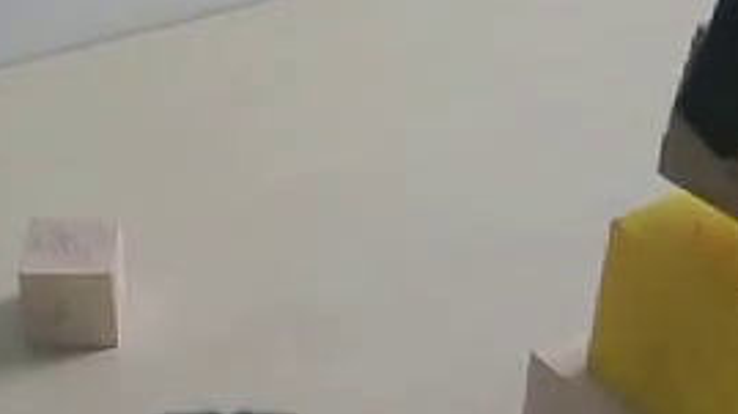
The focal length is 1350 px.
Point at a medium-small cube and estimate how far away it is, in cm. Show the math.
Pixel: (75, 256)
Opposite edges: (72, 220), (72, 346)
Span in pixels = 346 - 220 = 126 px
Real span ≈ 5.3 cm
Distance from the camera = focal length × real span / span in pixels = 1350 × 5.3 / 126 = 56.8 cm
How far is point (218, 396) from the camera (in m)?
0.545
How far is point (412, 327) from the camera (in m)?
0.576
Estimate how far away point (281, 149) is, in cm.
69.5
